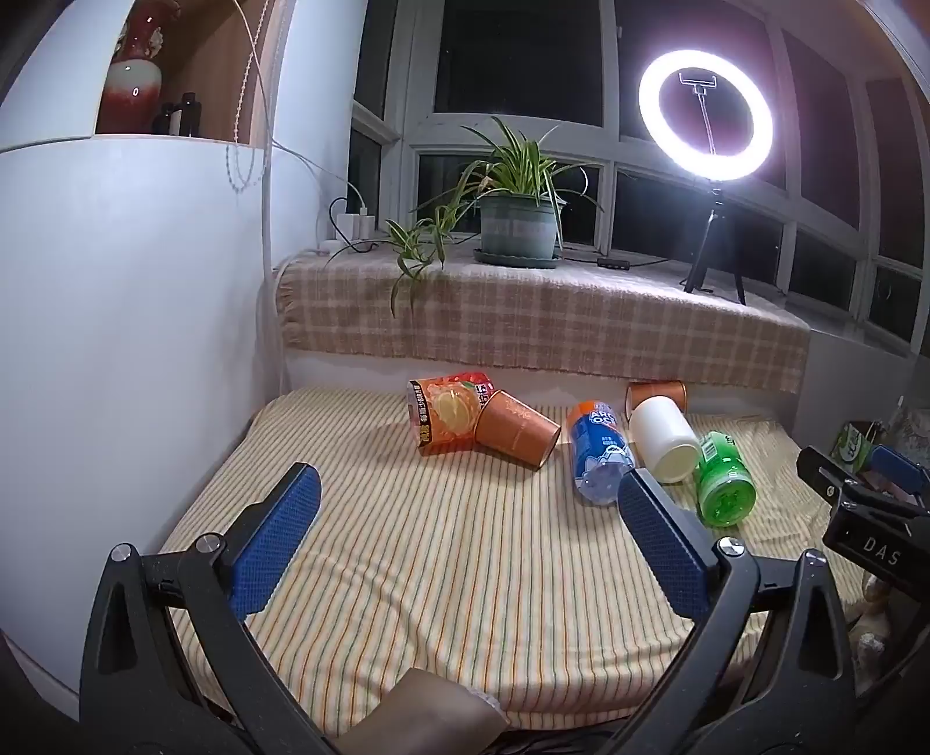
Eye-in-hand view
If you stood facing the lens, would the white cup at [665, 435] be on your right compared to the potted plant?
no
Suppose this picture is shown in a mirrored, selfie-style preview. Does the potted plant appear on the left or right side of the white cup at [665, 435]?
right
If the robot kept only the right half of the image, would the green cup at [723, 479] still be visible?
yes
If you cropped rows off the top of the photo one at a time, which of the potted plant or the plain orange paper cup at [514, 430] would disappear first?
the potted plant
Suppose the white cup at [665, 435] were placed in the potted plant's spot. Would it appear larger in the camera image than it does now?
no
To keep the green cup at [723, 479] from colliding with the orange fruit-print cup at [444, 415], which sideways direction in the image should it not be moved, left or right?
left
